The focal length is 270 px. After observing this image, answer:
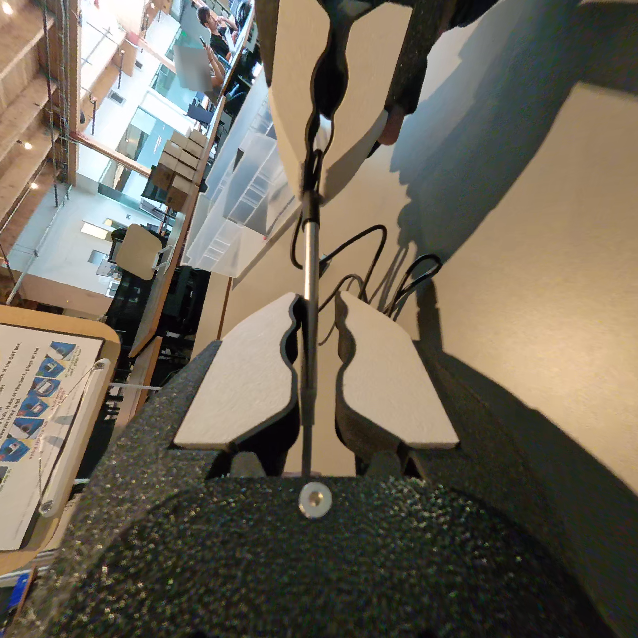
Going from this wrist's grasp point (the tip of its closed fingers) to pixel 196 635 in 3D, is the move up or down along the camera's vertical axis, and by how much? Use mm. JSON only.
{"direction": "down", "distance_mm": 54}

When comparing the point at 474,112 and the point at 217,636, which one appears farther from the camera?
the point at 474,112

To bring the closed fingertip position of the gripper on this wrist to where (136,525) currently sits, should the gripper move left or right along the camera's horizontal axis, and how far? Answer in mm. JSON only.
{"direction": "left", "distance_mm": 31}

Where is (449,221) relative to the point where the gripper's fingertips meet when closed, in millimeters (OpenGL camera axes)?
(96, 59, -53)

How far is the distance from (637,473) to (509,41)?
0.938 feet

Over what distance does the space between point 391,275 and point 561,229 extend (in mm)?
106

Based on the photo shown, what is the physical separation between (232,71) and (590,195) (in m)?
4.248

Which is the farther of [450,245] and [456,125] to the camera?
[456,125]

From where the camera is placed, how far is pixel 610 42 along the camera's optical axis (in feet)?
0.486

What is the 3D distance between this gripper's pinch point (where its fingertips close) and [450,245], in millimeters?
111

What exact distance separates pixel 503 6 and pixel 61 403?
2.251ft

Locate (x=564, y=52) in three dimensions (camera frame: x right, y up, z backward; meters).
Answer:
(0.153, 0.166, -0.167)

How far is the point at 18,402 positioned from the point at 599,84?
683mm

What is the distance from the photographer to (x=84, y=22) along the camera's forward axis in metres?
4.746

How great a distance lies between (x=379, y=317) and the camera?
106 mm

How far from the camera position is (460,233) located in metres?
0.186

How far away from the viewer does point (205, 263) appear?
0.489 meters

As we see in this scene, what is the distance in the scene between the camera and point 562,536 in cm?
10.6

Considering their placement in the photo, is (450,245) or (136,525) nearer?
(136,525)

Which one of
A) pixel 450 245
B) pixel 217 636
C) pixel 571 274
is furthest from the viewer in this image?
pixel 450 245

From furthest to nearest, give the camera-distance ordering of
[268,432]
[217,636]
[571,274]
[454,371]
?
[454,371], [571,274], [268,432], [217,636]

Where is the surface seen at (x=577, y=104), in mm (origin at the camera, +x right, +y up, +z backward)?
(147, 122, -152)

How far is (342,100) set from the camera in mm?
135

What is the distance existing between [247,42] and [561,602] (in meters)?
4.579

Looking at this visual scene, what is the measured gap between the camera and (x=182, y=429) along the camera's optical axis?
0.065m

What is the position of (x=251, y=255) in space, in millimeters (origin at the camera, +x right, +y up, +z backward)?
(-124, 116, -492)

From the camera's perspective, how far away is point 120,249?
5.661ft
